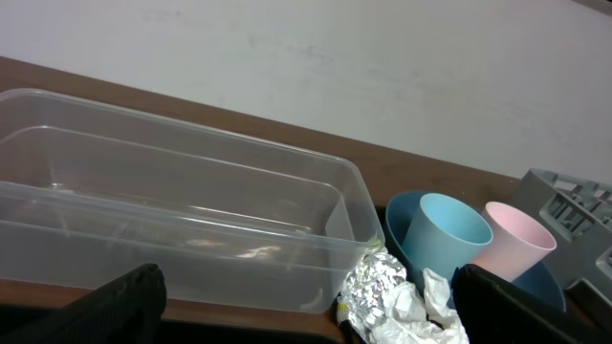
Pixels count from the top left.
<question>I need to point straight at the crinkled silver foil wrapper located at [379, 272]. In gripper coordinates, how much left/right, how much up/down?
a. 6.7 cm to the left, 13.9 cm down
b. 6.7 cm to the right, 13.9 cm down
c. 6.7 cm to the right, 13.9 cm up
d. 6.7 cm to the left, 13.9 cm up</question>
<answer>b</answer>
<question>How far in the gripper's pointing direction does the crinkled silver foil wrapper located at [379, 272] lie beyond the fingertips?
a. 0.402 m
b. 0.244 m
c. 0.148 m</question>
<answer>c</answer>
